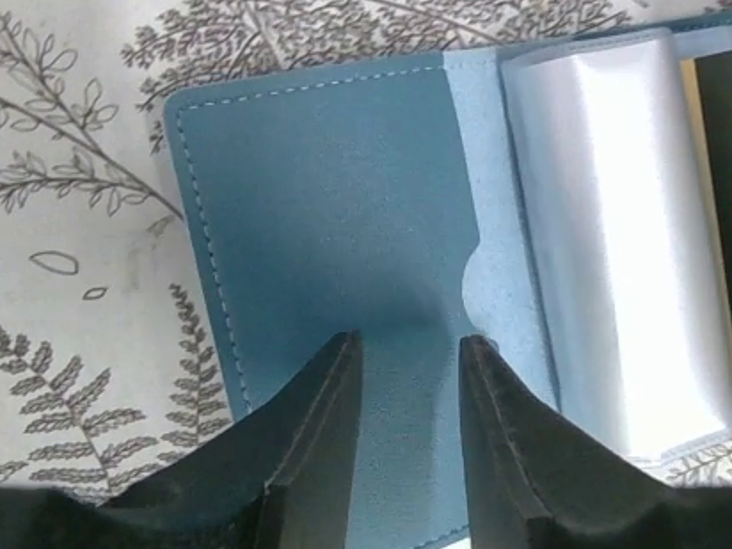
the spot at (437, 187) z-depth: 0.165 metres
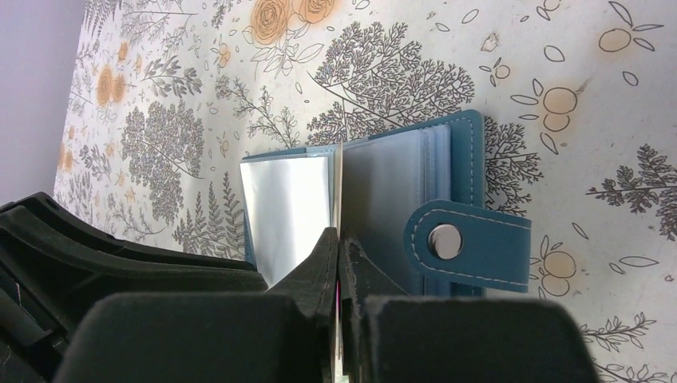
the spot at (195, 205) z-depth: 0.268 metres
